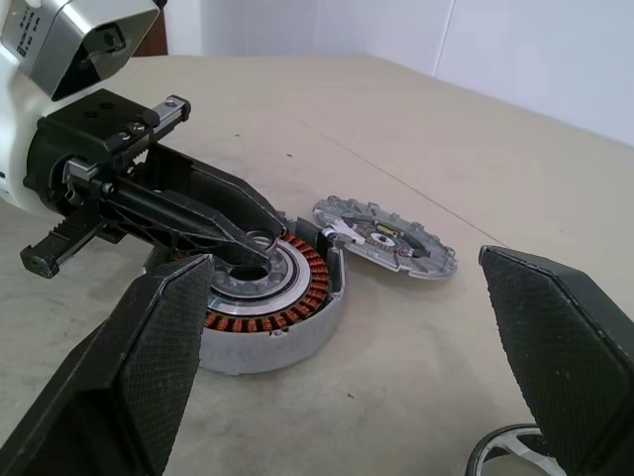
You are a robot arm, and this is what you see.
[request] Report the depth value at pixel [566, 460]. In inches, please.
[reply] Estimated at 2.5 in.
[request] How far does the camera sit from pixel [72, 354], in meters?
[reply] I'd estimate 0.061 m.
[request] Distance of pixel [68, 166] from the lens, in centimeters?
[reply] Its depth is about 14.8 cm.
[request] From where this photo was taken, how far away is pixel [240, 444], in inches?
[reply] 5.4 in.
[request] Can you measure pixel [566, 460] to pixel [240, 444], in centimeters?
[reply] roughly 10.5 cm
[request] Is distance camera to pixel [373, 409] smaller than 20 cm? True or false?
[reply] True
